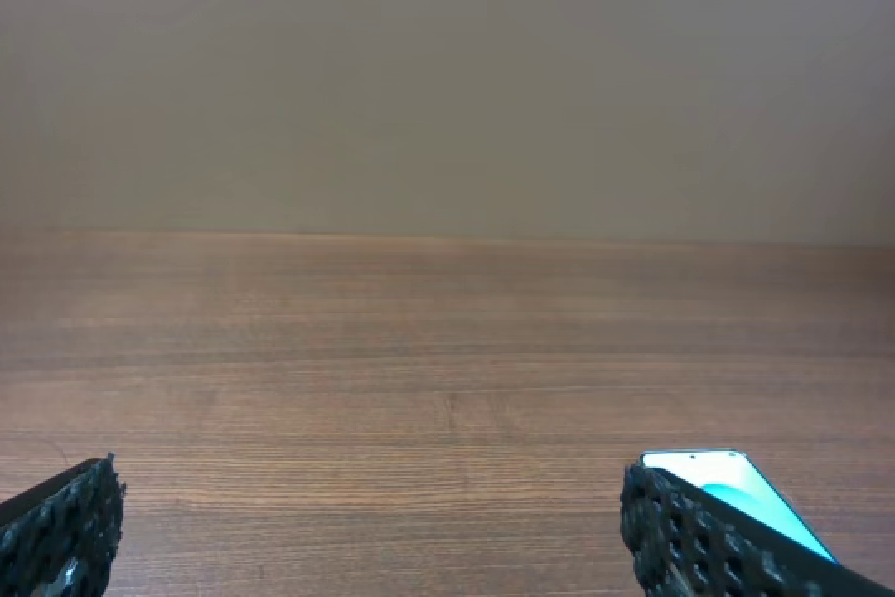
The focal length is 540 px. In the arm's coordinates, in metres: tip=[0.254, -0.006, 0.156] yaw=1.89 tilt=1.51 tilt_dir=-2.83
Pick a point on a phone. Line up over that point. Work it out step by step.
Phone: pixel (721, 471)
Going straight down, the gripper lands: below the picture
Gap right in the picture ≈ 0.210 m
Gap up in the picture ≈ 0.160 m
Picture right, in the arm's axes = (cos(yaw), sin(yaw)) = (cos(1.89), sin(1.89)) = (-0.314, 0.949)
Picture up, in the arm's axes = (-sin(yaw), cos(yaw)) = (-0.949, -0.314)
Move = gap right × picture right + gap up × picture up = 0.210 × (-0.314, 0.949) + 0.160 × (-0.949, -0.314) = (-0.218, 0.149) m
Goal = tip + move = (0.254, -0.006) + (-0.218, 0.149) = (0.036, 0.143) m
Distance to move = √((-0.218)² + 0.149²) = 0.264 m
Lined up before moving (within 0.02 m)? 0.264 ≥ 0.02, so no
